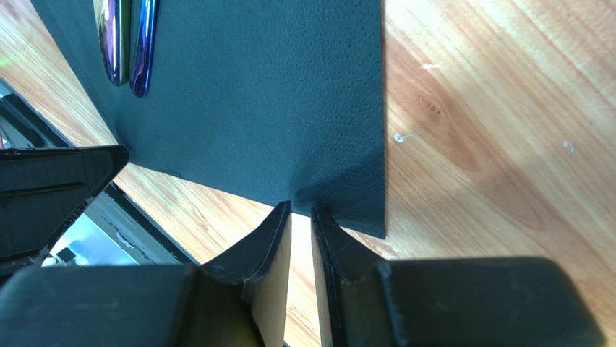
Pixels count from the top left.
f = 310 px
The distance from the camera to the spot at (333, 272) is 7.0 centimetres.
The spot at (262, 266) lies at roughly 7.4 centimetres from the camera.
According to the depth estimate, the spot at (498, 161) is 9.3 centimetres from the camera.
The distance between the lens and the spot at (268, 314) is 6.8 centimetres.
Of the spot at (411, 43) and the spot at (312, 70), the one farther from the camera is the spot at (312, 70).
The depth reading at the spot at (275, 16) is 10.3 centimetres.
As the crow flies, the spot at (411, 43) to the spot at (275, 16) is 4.6 centimetres.
